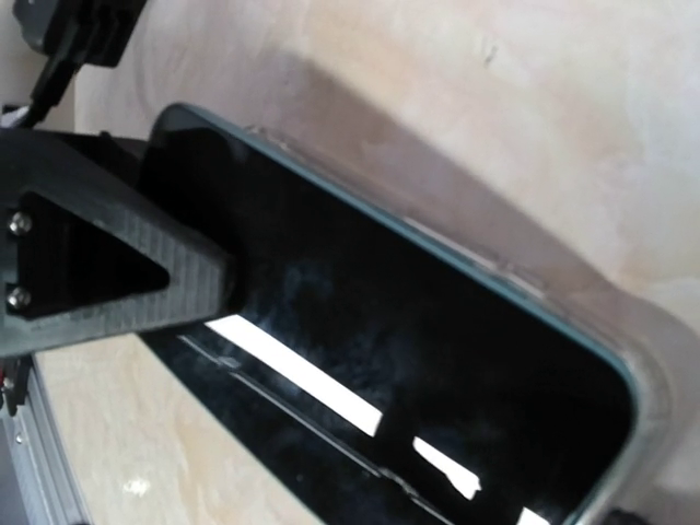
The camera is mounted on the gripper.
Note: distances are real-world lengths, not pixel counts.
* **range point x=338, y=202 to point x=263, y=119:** 8.3 centimeters
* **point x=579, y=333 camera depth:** 9.1 centimeters
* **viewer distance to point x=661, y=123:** 9.4 centimeters
